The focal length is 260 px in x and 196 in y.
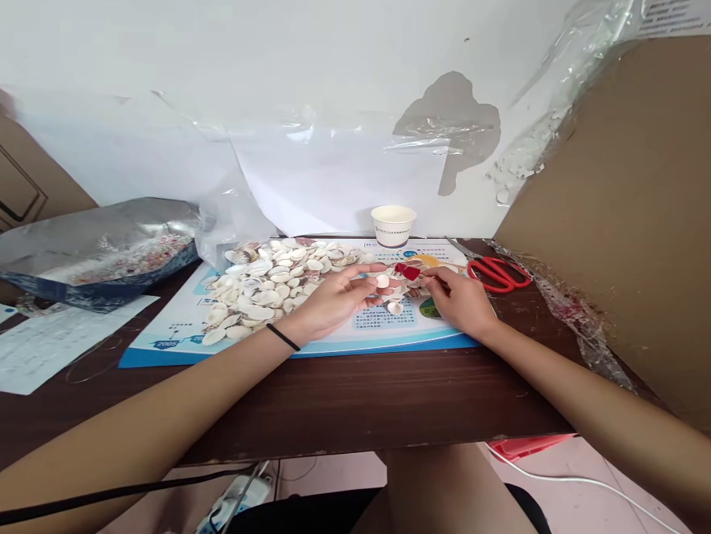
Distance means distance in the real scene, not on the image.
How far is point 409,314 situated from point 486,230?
0.286m

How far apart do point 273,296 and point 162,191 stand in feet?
0.939

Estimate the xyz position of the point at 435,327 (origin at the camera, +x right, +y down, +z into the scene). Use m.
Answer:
(0.099, 0.101, 0.303)

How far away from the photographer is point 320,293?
11.60 inches

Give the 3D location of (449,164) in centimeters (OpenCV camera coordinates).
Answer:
(13.9, -20.0, 36.2)

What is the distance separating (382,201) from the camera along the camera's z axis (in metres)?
0.426

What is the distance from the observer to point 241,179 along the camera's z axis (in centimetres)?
40.9

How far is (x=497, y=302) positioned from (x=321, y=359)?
0.827ft

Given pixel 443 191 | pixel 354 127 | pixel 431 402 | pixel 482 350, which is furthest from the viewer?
pixel 443 191

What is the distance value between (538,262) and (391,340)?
29.3 centimetres

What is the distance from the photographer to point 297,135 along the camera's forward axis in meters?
0.359

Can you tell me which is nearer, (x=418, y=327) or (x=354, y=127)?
(x=418, y=327)

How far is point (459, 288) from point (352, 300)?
12.3 centimetres

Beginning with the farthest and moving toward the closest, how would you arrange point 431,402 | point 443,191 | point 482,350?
point 443,191
point 482,350
point 431,402

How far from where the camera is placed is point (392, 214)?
406 millimetres

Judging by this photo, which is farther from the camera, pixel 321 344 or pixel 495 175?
pixel 495 175

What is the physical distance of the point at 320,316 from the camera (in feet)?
0.893

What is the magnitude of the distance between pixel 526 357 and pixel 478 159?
354 mm

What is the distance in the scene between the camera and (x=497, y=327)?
0.251 m

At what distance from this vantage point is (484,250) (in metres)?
0.438

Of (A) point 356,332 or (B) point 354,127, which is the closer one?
(A) point 356,332

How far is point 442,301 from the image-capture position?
28.7 cm

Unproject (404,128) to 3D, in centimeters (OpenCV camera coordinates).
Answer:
(6.6, -24.3, 33.6)
